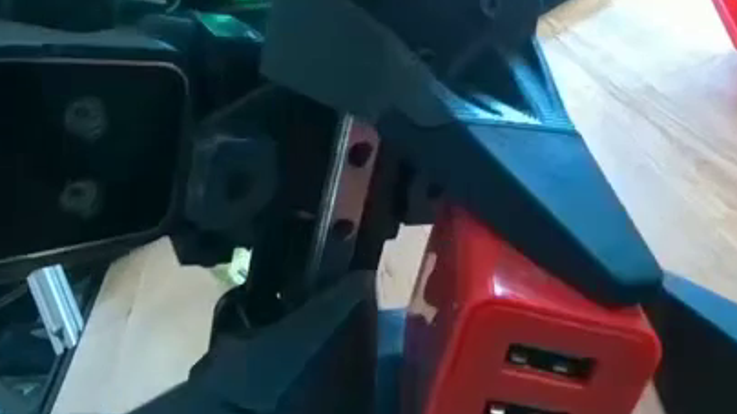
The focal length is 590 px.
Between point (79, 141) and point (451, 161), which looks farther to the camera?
point (79, 141)

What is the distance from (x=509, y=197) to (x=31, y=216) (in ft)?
0.303

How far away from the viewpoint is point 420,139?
97 mm

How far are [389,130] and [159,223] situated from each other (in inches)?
2.61

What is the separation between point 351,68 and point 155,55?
0.153 feet

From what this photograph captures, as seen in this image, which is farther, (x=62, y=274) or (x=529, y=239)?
(x=62, y=274)

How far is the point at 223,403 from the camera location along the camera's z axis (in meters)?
0.064

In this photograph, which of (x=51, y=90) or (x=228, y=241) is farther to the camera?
(x=228, y=241)

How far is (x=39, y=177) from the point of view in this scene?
122 millimetres

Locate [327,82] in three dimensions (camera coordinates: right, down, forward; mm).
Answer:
(-7, -22, 107)

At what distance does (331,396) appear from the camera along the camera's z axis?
81 mm

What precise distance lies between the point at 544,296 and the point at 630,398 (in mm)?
19

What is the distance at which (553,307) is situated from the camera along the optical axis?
0.072 m

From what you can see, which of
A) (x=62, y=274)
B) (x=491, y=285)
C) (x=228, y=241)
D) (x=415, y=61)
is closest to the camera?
(x=491, y=285)

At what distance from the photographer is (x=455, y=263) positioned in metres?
0.087

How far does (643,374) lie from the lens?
0.240ft

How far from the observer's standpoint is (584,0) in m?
0.517

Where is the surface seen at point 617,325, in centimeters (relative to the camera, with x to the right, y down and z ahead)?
(3.2, 1.5, 7.2)

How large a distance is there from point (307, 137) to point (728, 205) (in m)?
0.238

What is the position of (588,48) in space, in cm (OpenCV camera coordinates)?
(17.8, -12.9, 45.3)

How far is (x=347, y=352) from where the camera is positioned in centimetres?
8.7

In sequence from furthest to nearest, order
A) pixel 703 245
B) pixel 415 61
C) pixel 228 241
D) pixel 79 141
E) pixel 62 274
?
pixel 62 274 > pixel 703 245 > pixel 228 241 > pixel 79 141 > pixel 415 61

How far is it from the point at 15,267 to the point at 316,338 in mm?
76
